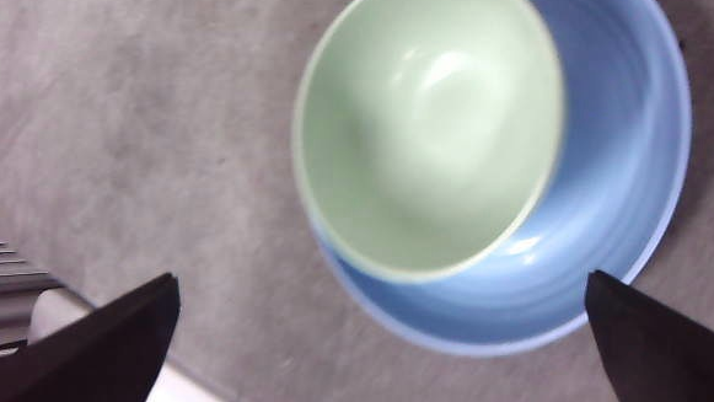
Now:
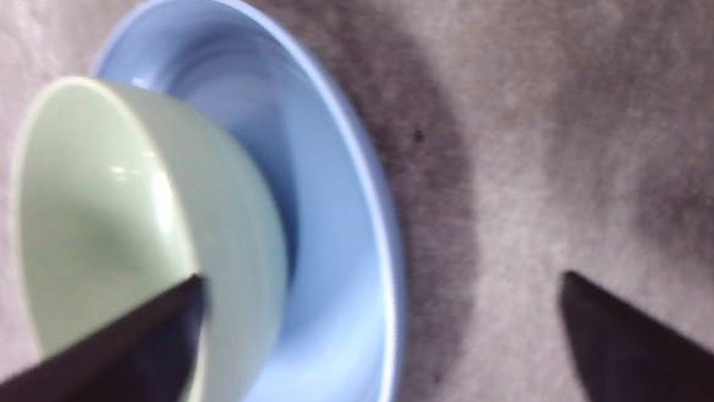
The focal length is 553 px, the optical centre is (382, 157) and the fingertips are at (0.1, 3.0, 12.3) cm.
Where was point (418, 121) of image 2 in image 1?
[682, 32]
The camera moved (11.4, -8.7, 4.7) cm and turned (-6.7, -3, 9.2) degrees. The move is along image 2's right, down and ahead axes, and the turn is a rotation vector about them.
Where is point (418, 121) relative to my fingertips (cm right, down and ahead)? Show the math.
In image 1: (682, 32)
Lens distortion: small
Without the rotation = (682, 32) rotated by (6.7, 3, -9.2) degrees = (702, -96)
Disparity in x = 702 − 418 = 284 px
Pixels from centre = 702 − 382 = 320 px
Depth = (focal length × move right − pixels from centre × move ahead) ÷ disparity = (553 × 11.4 − 320 × 4.7) ÷ 284 = (6304.2 − 1504) ÷ 284 = 4800.2 ÷ 284 = 16.9 cm
Right of the camera = (x − centre x) × depth ÷ focal length = (418 − 382) × 16.9 ÷ 553 = 1.1 cm
Down from the camera = (y − centre y) × depth ÷ focal length = (121 − 157) × 16.9 ÷ 553 = -1.1 cm
From the fingertips = (right, down, depth) − fingertips = (1.1, -1.1, 16.9) − (0.1, 3.0, 12.3) = (1.0, -4.1, 4.6) cm
Would closing now pinch that exact spot? no
